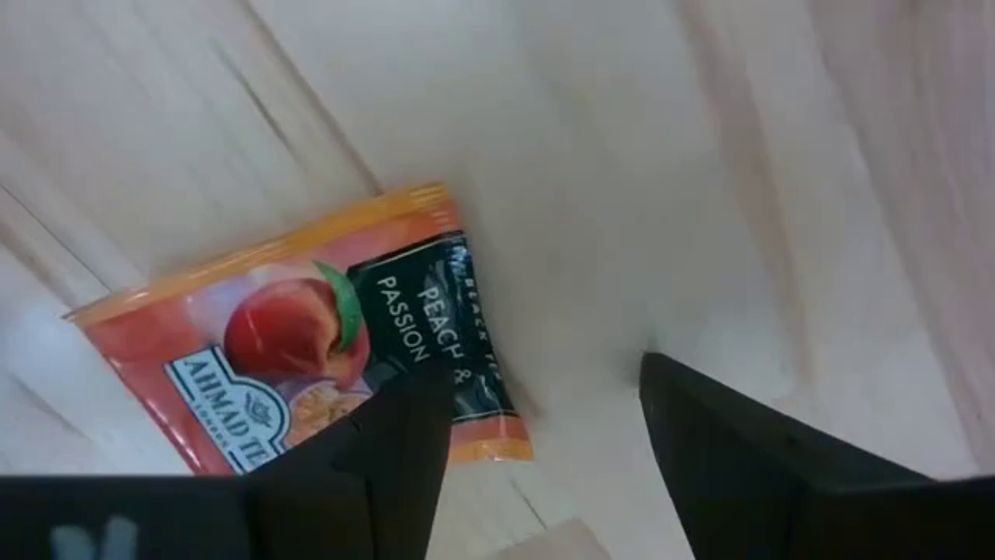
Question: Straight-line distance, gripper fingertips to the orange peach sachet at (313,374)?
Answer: about 4.9 centimeters

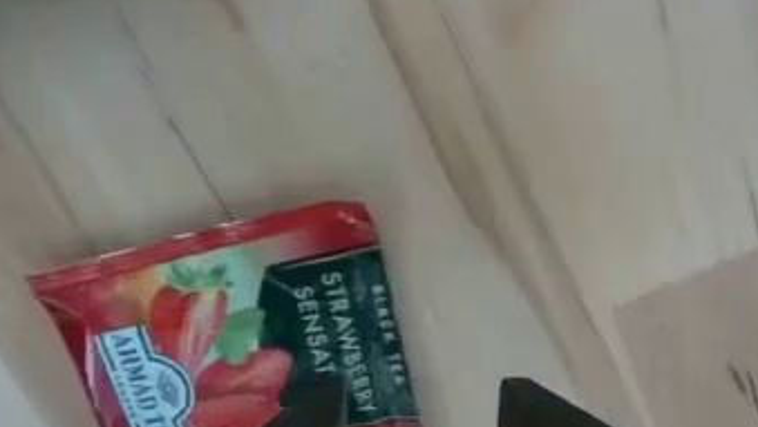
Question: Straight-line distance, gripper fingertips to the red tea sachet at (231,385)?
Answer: about 6.6 centimeters

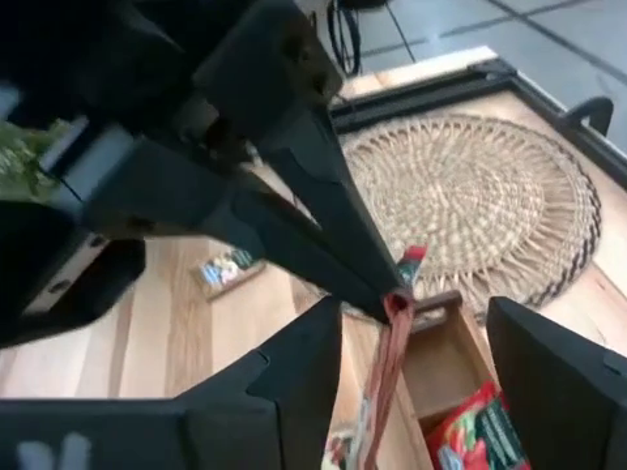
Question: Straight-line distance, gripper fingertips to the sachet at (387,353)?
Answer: about 1.5 centimeters

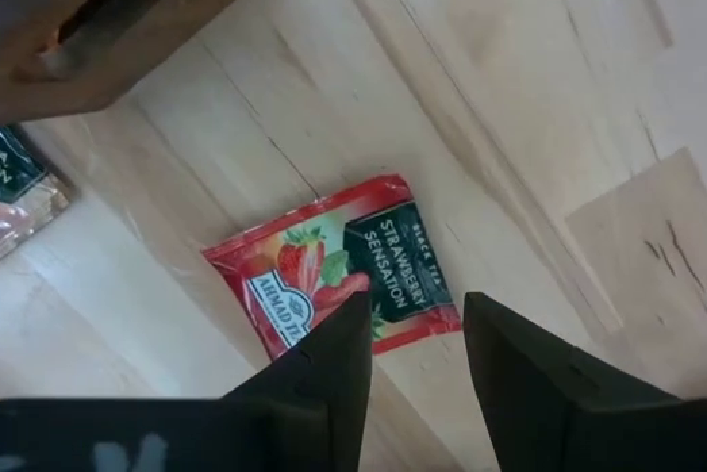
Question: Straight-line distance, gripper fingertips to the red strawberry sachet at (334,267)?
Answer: about 5.3 centimeters

